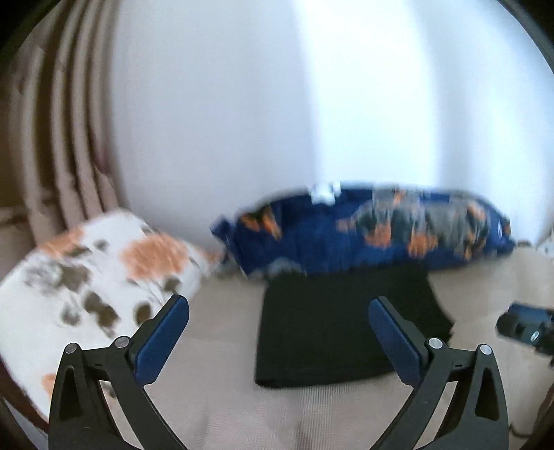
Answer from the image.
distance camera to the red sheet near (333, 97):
No red sheet visible
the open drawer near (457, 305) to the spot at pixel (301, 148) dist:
Open drawer not visible
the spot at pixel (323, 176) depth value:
0.529 m
